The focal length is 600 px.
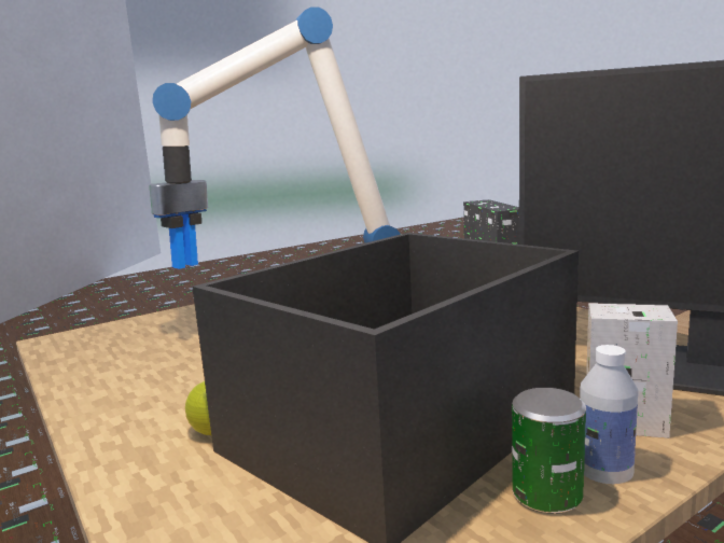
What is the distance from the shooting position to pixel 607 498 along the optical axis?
0.623 meters

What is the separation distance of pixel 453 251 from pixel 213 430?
0.433 meters

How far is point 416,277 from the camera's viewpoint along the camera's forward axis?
3.247ft

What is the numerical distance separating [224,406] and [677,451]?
1.791ft

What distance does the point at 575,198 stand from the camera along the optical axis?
0.931m

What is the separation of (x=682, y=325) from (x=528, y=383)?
1284 millimetres

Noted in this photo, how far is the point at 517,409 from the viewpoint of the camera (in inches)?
23.75

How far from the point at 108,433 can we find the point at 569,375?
0.644 metres

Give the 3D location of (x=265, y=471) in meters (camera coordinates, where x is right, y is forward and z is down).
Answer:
(-0.111, 0.694, 0.230)

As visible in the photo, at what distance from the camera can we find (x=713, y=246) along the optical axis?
2.807 ft

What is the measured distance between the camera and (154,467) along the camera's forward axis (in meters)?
0.749

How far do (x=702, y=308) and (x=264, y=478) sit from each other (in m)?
0.681

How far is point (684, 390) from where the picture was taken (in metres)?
0.846

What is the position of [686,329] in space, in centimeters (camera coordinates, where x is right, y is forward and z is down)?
(96.7, 173.6, 17.2)

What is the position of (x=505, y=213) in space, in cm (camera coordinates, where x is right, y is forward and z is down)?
(26.4, 108.5, -10.6)

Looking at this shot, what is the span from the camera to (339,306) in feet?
2.916

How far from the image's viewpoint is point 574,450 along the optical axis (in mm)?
588
